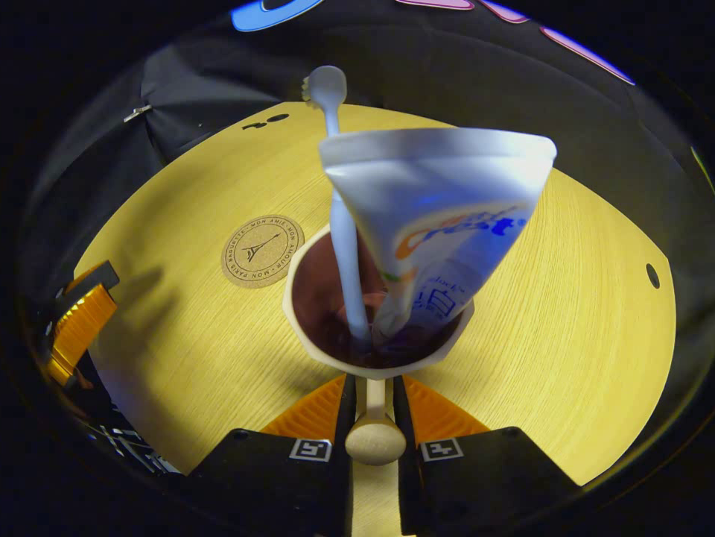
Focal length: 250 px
| pixel (518, 298) depth value | 17.5 cm |
| pixel (447, 363) depth value | 15.4 cm |
| pixel (216, 312) depth value | 19.0 cm |
